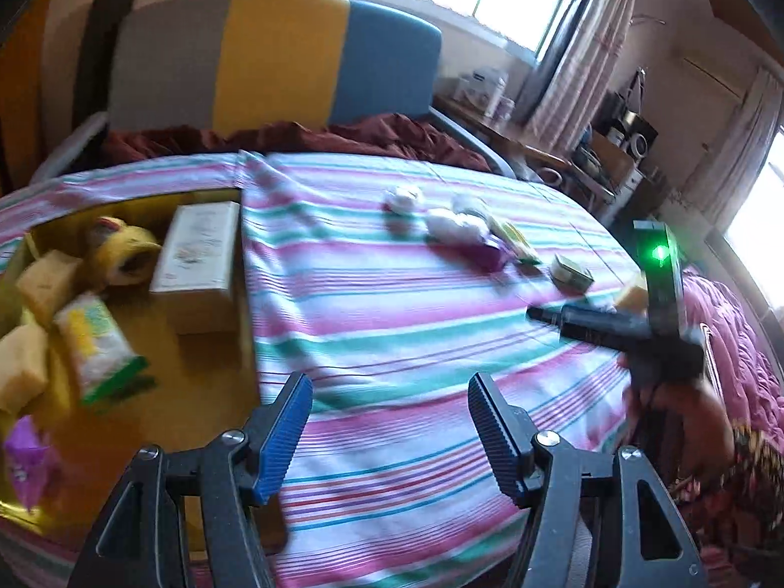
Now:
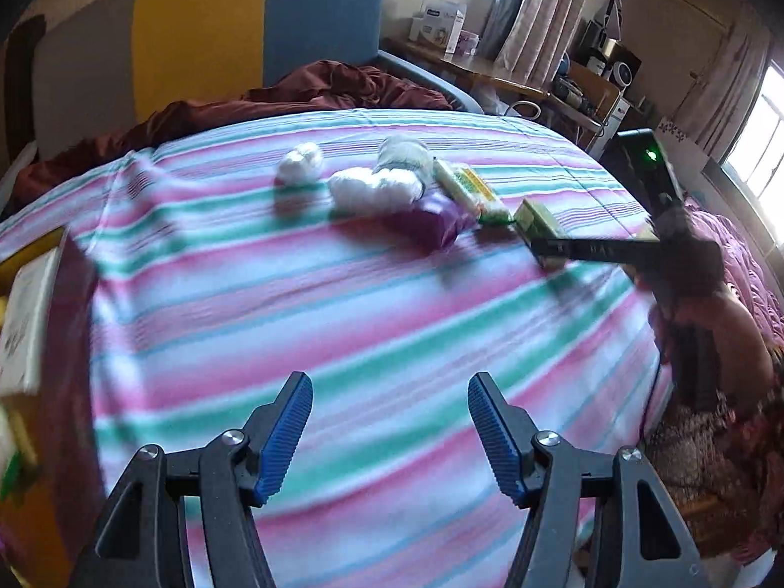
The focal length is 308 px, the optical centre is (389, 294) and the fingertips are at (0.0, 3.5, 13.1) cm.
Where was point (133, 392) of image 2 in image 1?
[296, 321]
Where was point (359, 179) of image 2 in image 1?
[449, 218]
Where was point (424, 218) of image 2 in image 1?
[488, 251]
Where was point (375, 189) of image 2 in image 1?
[459, 227]
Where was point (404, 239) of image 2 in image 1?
[472, 262]
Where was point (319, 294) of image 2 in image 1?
[425, 284]
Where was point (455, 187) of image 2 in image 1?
[503, 235]
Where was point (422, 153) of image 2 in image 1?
[484, 207]
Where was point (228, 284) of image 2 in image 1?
[365, 266]
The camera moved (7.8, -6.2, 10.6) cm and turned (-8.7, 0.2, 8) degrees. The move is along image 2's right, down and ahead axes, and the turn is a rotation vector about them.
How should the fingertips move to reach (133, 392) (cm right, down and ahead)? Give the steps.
In image 1: (296, 321)
Lens distortion: too large to triangulate
Depth ≈ 12.6 cm
Right of the camera ≈ -15.0 cm
Down from the camera ≈ 5.7 cm
From the fingertips = (right, down, depth) − fingertips = (-15.0, 5.7, 12.6) − (0.0, 3.5, 13.1) = (-15.0, 2.2, -0.5) cm
Between the fingers? no
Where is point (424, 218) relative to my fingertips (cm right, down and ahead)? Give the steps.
In image 1: (488, 251)
Lens distortion: too large to triangulate
Depth ≈ 23.7 cm
Right of the camera ≈ 2.8 cm
Down from the camera ≈ -6.0 cm
From the fingertips = (right, down, depth) − fingertips = (2.8, -6.0, 23.7) − (0.0, 3.5, 13.1) = (2.8, -9.5, 10.6) cm
Between the fingers? no
